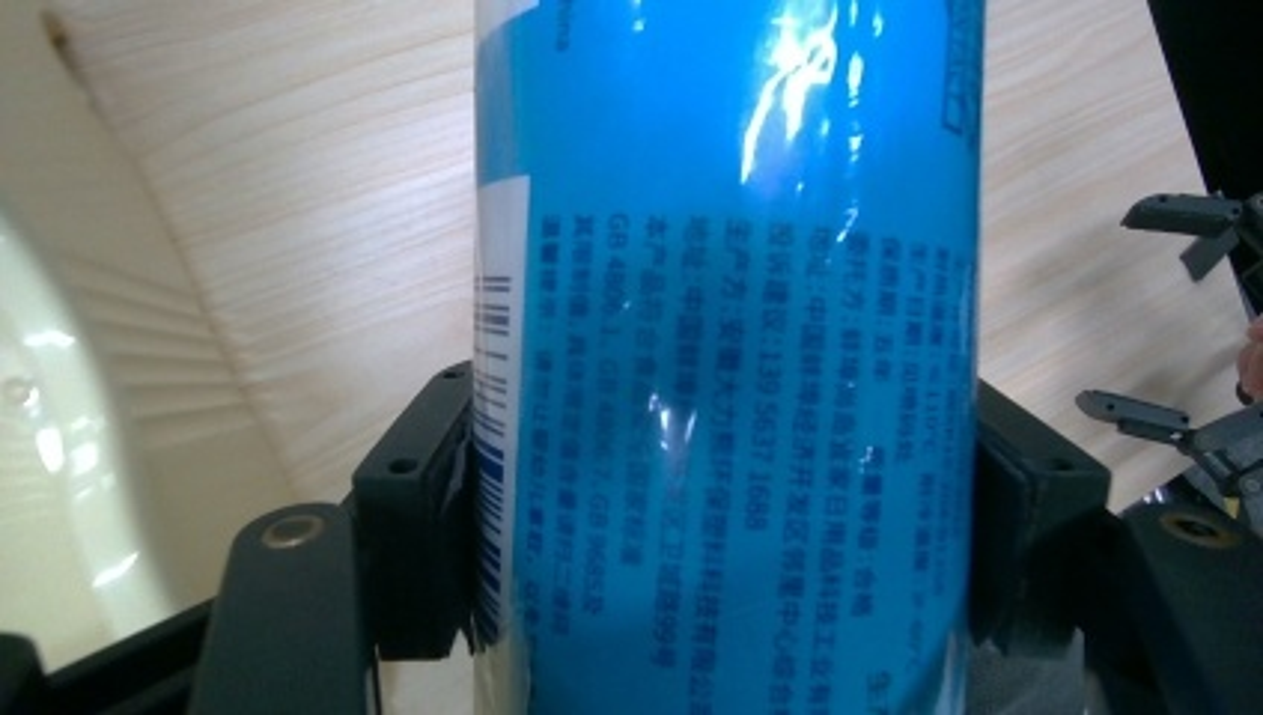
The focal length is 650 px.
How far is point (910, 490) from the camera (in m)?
0.063
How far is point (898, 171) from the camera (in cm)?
6.1
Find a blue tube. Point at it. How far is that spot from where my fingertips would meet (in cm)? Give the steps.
Where the fingertips would meet: pixel (687, 400), depth: about 11.4 cm
Blue tube: pixel (731, 144), depth: about 5.8 cm
Ahead = object depth - fingertip depth = 5.8 - 11.4 = -5.6 cm
Right of the fingertips: about -0.1 cm
Down from the fingertips: about -2.7 cm
Distance = sqrt(ahead^2 + right^2 + down^2) = sqrt((-5.6)^2 + (-0.1)^2 + (-2.7)^2) = 6.2 cm
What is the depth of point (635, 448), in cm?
6.1
